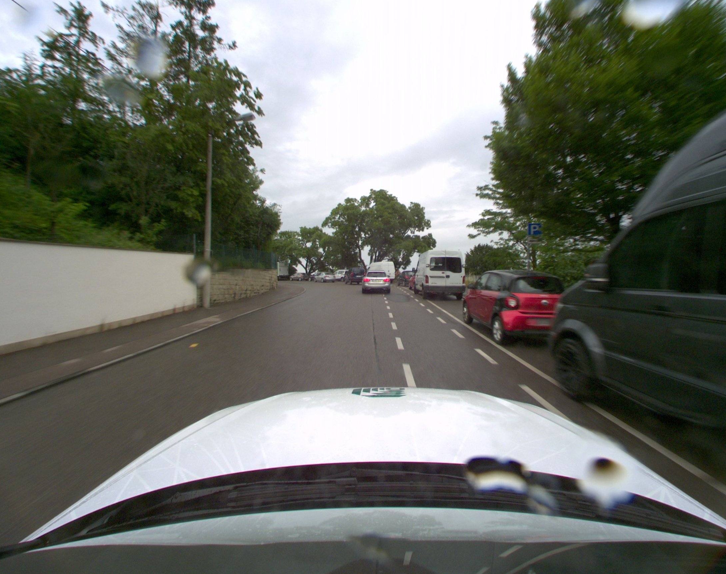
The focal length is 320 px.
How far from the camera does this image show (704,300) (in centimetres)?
233

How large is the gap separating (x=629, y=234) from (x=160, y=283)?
43.0 ft

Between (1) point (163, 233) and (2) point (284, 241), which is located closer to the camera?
(1) point (163, 233)

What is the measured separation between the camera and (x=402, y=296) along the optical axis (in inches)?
688

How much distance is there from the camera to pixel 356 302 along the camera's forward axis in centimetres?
1460

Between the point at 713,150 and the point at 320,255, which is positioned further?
the point at 320,255

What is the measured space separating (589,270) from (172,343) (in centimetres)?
828

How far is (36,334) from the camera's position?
755cm

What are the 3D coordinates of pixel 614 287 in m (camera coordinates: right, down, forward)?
(2.65, 0.00, 3.32)

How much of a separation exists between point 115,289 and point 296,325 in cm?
555

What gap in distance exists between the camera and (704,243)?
2410 mm

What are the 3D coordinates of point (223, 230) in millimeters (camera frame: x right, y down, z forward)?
(-8411, -3436, 19745)

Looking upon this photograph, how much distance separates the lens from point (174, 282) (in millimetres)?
12574

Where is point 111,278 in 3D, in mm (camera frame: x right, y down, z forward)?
(-7266, -266, 9649)

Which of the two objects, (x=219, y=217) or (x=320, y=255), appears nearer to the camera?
(x=219, y=217)

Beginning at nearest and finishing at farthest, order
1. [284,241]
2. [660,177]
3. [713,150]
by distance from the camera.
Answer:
[713,150] → [660,177] → [284,241]

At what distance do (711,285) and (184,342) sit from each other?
8.78 meters

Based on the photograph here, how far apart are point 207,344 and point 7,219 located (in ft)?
27.6

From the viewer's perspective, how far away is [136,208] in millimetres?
12784

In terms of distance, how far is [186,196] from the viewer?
1285 centimetres

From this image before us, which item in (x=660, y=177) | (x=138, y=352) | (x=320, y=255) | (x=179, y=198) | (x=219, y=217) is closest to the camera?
(x=660, y=177)

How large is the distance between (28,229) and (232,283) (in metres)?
7.94

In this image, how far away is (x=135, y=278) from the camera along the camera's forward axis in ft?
34.6
